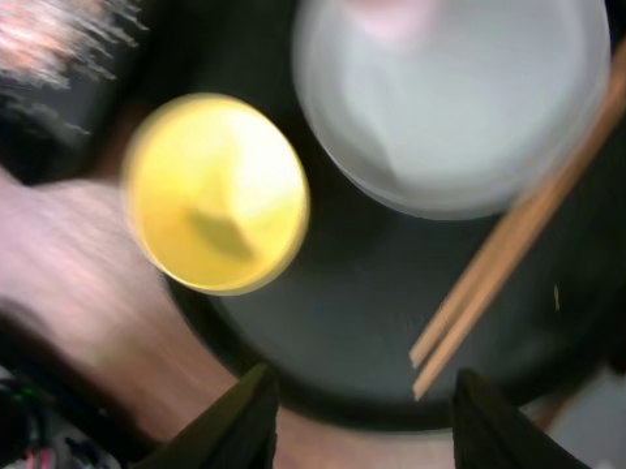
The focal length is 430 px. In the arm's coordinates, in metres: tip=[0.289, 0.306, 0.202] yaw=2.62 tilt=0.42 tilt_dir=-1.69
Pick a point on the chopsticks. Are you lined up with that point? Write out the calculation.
Chopsticks: at (521, 213)
Going straight down, the gripper lands at: (413, 271)
Error right in the image ≈ 0.069 m
Error up in the image ≈ 0.042 m
Image right, in the arm's axes = (cos(yaw), sin(yaw)) = (cos(2.62), sin(2.62)) = (-0.867, 0.498)
Image up, in the arm's axes = (-sin(yaw), cos(yaw)) = (-0.498, -0.867)
Move = error right * image right + error up * image up = 0.069 * (-0.867, 0.498) + 0.042 * (-0.498, -0.867) = (-0.081, -0.002) m
New position = tip + move = (0.289, 0.306) + (-0.081, -0.002) = (0.208, 0.304) m
Distance to move = sqrt((-0.081)^2 + (-0.002)^2) = 0.081 m
Lined up (within 0.02 m)? 0.081 >= 0.02, so no
